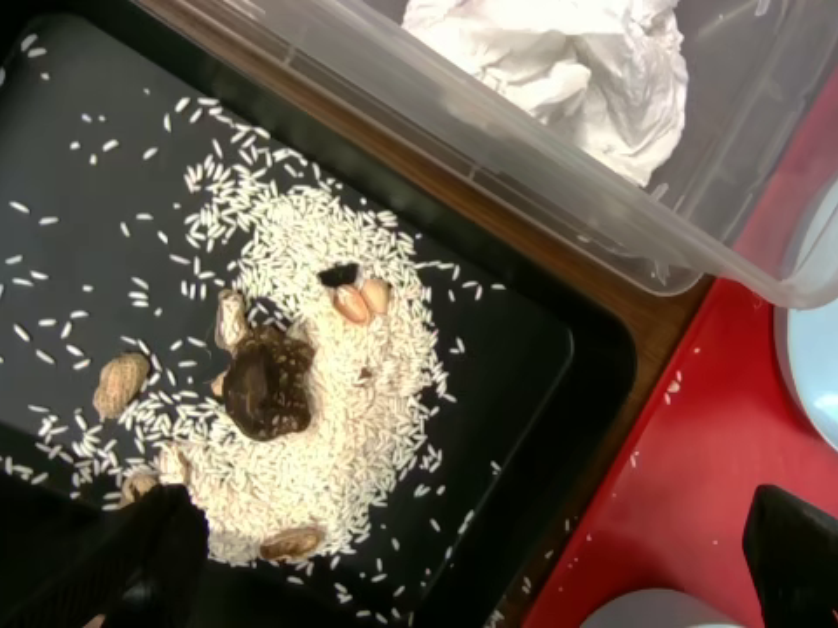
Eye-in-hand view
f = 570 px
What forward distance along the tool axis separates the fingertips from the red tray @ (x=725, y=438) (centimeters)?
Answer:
16.4cm
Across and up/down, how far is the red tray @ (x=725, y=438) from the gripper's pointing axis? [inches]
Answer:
Right 5.1in, down 4.5in
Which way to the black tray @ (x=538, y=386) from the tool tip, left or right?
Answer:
Right
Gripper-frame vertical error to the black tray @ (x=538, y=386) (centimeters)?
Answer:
Down 7.3cm
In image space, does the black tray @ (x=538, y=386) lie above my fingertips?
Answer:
Yes
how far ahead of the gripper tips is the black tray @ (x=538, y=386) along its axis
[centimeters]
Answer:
15.2cm
